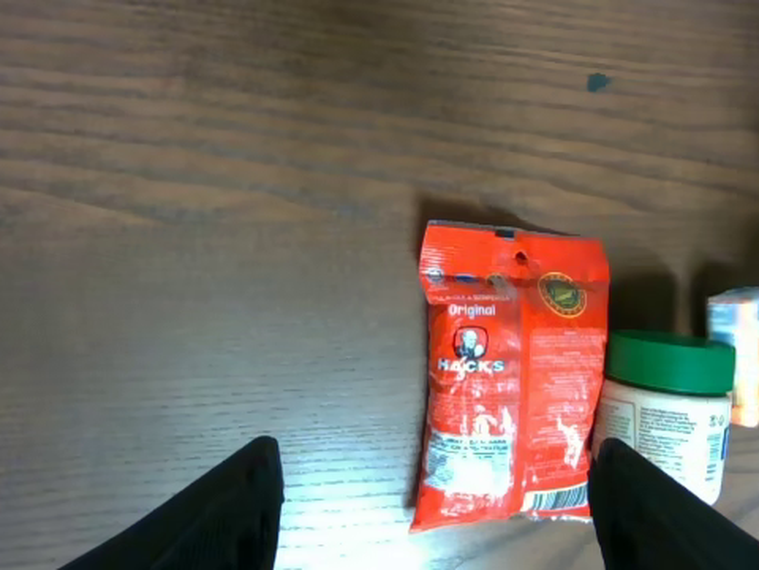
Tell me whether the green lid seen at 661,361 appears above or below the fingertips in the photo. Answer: Above.
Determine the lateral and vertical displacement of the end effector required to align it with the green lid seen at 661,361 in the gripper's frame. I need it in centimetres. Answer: 11.4 right; 7.4 down
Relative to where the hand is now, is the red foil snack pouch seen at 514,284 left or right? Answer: right
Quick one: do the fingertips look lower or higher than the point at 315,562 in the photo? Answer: Higher.
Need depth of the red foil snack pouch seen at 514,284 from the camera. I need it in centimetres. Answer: 26.5
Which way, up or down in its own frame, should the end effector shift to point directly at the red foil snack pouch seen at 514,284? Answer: down
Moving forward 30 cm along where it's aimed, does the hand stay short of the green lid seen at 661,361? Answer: Nope.
